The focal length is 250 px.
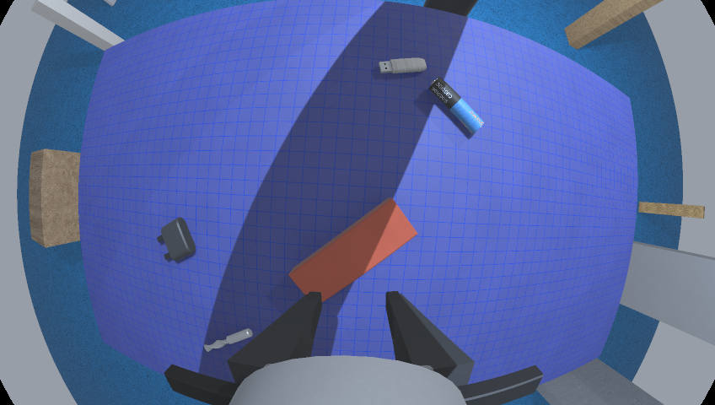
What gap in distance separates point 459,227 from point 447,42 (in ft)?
0.69

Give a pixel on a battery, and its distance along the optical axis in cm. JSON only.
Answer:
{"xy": [456, 105], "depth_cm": 21.9}

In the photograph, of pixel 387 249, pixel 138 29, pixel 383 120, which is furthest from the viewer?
pixel 138 29

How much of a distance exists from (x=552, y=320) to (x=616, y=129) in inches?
13.35

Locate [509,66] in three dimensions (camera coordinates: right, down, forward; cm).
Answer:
(18.9, -16.9, 23.5)

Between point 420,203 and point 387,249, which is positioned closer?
point 387,249

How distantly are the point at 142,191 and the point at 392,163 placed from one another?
0.994 ft

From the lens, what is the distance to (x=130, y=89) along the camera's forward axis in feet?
0.72

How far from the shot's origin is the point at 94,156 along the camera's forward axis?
22.2 cm

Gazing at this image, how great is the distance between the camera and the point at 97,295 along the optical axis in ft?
0.76

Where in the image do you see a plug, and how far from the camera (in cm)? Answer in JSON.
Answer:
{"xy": [177, 240], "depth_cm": 21.6}

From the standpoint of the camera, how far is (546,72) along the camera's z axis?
237mm

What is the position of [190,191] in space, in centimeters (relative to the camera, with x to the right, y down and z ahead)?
(-18.4, -1.2, 23.1)

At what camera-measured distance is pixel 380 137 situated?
0.771 ft

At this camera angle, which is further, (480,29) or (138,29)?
(138,29)

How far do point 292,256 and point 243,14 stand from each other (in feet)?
0.97

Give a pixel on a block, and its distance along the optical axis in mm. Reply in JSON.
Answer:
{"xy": [354, 251], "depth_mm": 213}

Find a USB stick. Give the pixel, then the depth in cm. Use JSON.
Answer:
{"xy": [402, 65], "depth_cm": 22.3}

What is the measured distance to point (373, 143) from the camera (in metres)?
0.23

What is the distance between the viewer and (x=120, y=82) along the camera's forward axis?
218mm

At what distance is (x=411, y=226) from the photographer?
0.21 metres
